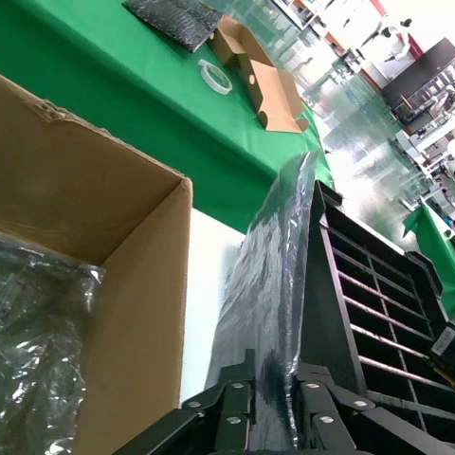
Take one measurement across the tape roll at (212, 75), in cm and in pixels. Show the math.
True size ~ 10.1 cm
Edges: (198, 61), (228, 92)
Size in the image = sqrt((228 - 198)**2 + (92 - 61)**2) = 43 px
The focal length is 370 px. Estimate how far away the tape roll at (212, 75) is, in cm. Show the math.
Depth = focal length * true size / size in the image = 370 * 10.1 / 43 = 86.9 cm
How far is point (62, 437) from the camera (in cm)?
26.5
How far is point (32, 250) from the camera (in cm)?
33.1
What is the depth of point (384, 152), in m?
6.15
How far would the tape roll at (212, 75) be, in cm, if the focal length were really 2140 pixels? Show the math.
Depth = focal length * true size / size in the image = 2140 * 10.1 / 43 = 502.7 cm
